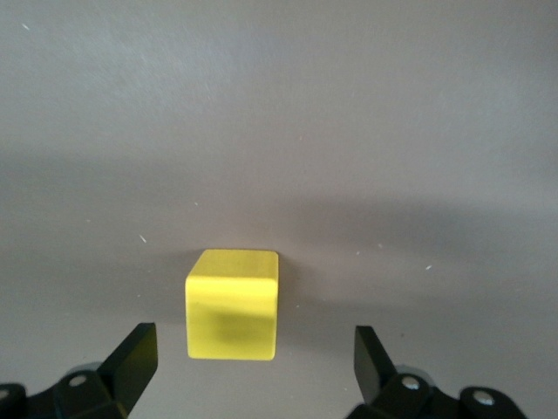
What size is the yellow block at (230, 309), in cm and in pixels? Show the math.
Actual size ≈ 6.7 cm
Edges: (229, 359), (233, 249)
Apparent size = sqrt((233 - 229)^2 + (359 - 249)^2) = 110 px
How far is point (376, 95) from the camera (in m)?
0.203
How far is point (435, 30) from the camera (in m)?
0.195
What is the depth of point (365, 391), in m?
0.127
